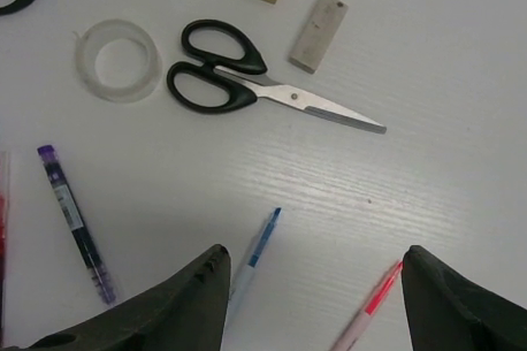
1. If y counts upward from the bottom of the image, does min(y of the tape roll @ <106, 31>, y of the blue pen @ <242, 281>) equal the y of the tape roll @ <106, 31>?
no
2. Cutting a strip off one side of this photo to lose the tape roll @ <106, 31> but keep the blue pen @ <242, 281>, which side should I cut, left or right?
left
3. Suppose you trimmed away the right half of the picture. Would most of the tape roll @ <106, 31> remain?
yes
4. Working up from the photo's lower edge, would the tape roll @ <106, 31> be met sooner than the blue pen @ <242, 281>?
no
